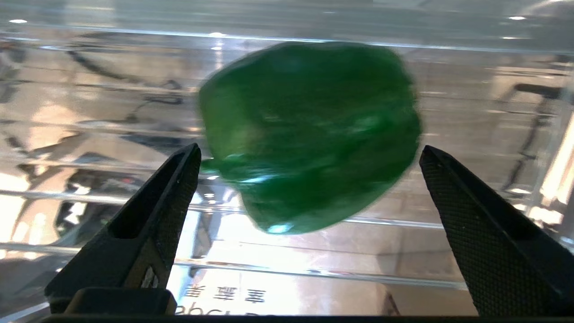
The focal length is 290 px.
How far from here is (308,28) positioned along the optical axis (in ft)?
0.69

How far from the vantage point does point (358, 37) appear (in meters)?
0.21

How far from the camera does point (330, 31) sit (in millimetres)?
212

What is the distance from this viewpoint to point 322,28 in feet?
0.69

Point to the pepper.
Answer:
[310, 135]
